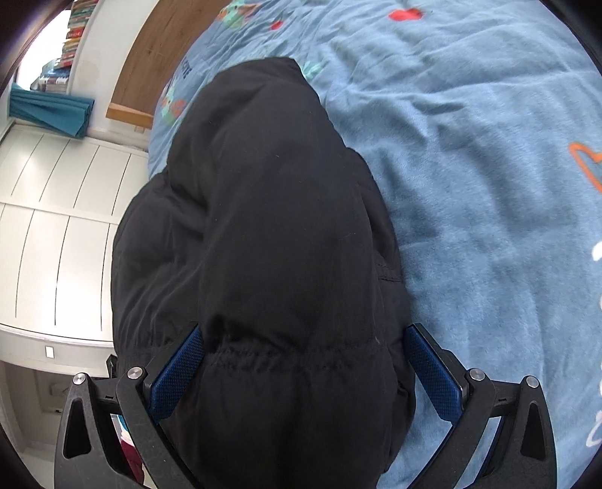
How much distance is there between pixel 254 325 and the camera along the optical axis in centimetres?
6.7

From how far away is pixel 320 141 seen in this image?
7.9 cm

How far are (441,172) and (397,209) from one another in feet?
0.119

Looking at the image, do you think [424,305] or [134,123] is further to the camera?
[134,123]

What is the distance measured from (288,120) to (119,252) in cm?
21.2

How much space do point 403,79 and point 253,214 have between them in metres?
0.161

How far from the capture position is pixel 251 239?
6.9cm

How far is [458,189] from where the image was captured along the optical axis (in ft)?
0.332

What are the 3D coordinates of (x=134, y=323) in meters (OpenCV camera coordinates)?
(-0.131, 0.051, 0.137)

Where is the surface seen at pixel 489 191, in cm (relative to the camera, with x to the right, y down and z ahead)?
(9.6, -3.4, 8.9)

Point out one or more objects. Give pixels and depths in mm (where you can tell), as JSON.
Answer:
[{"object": "black padded jacket", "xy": [271, 233], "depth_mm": 68}, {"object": "blue bedspread", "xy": [489, 169], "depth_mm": 89}, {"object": "white cupboard fronts", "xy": [57, 233]}]

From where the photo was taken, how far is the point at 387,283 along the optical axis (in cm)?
10.5

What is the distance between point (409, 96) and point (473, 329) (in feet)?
0.509

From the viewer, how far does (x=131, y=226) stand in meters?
0.159

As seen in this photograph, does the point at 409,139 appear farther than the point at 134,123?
No

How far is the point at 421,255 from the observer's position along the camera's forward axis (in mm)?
119

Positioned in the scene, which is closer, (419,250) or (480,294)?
(480,294)

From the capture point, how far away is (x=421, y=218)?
0.391 ft
